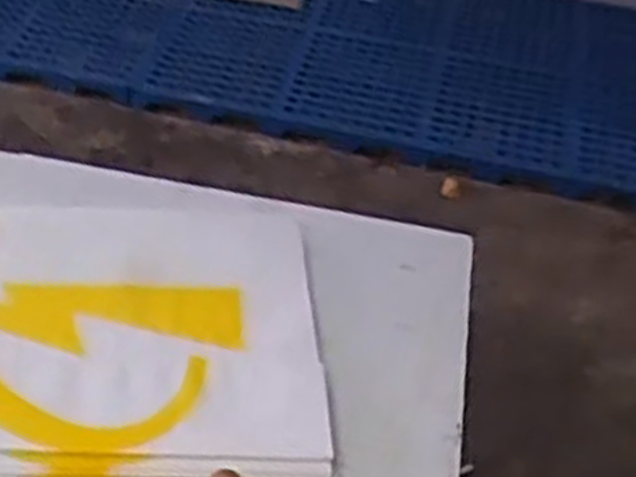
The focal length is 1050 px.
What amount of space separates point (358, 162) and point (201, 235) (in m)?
1.503

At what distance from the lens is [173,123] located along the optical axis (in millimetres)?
2179

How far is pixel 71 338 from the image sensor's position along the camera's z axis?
52.8 cm

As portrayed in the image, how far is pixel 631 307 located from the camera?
173.0cm

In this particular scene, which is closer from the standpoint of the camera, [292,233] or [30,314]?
[30,314]

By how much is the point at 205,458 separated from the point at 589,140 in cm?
172.7

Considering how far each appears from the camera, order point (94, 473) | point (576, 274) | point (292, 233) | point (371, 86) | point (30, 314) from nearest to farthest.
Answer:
1. point (94, 473)
2. point (30, 314)
3. point (292, 233)
4. point (576, 274)
5. point (371, 86)

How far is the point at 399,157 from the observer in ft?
6.860

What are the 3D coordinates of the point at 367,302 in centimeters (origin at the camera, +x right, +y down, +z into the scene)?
(2.7, 3.5, 58.6)

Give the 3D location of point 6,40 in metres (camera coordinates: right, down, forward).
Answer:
(-0.718, -0.456, 2.358)

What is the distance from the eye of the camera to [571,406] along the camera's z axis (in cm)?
150.4

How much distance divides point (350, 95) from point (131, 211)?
5.519ft

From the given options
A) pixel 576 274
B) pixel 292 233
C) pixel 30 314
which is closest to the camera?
pixel 30 314

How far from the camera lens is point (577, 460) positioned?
1.415 metres

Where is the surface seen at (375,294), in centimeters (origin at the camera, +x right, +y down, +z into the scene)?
(3.2, 3.1, 59.3)

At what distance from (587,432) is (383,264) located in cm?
94.3

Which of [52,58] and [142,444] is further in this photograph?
[52,58]

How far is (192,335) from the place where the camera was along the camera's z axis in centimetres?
53.8

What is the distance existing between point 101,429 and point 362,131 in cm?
169.8

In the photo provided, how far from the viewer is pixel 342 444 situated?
496 millimetres

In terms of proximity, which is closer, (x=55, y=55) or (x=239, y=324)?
(x=239, y=324)

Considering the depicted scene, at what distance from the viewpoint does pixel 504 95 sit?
225.2 centimetres

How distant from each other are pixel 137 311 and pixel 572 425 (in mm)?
1048
